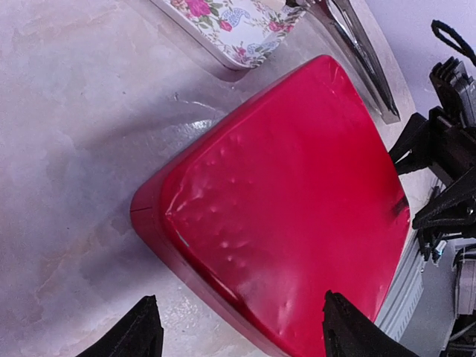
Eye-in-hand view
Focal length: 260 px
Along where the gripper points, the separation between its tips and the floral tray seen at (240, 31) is 0.189 meters.
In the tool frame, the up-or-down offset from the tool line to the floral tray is 0.113 meters up.
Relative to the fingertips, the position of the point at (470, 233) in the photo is higher.
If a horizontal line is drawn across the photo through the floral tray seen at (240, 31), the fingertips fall below it.
